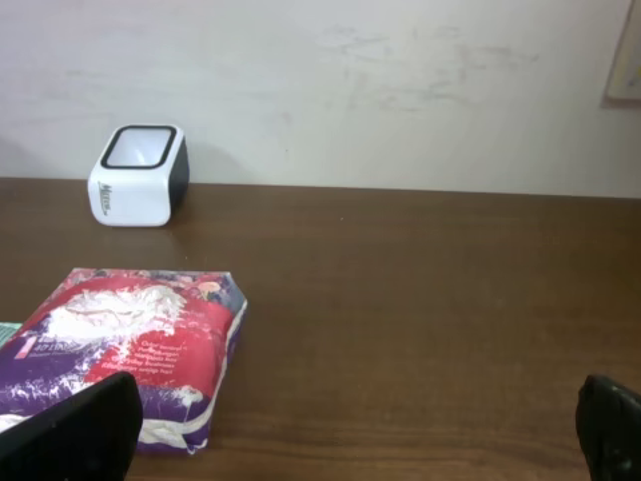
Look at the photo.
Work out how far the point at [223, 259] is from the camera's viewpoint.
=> 0.462 m.
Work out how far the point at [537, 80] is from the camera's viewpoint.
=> 0.539 m.
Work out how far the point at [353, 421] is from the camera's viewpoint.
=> 0.285 m.
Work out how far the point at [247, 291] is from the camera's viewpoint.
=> 0.411 m.
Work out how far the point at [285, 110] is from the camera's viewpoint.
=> 0.584 m.
